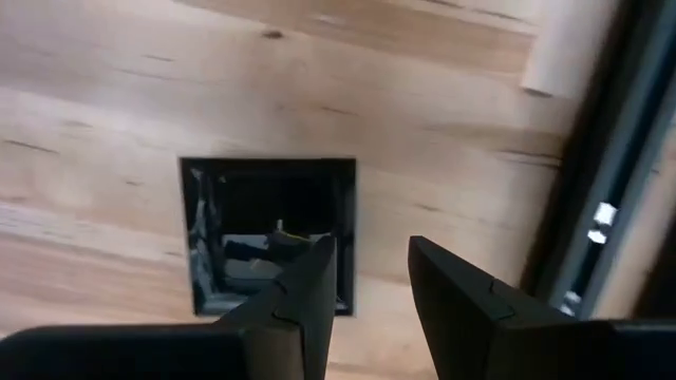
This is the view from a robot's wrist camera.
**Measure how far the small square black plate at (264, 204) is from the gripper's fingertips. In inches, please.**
2.1 inches

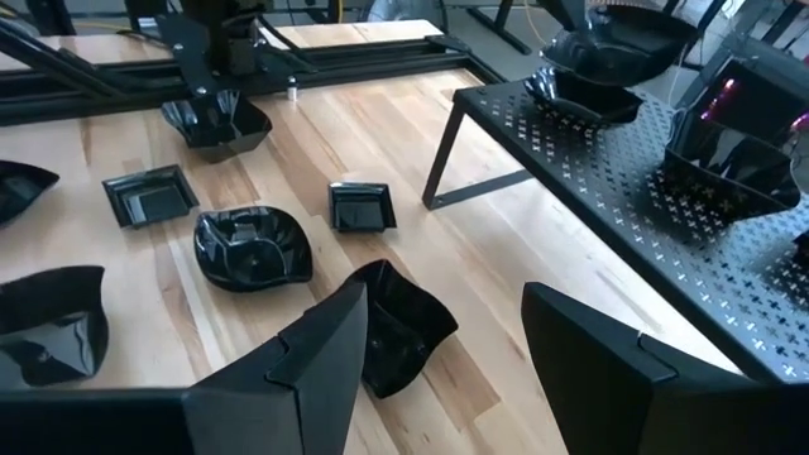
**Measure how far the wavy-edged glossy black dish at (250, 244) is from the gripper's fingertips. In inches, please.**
11.2 inches

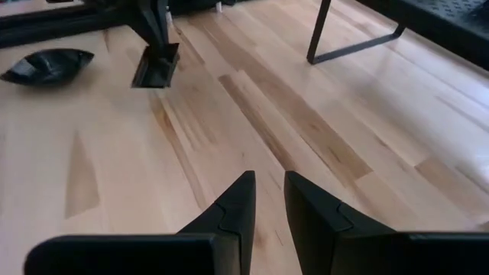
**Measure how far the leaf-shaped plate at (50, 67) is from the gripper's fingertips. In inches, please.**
15.5 inches

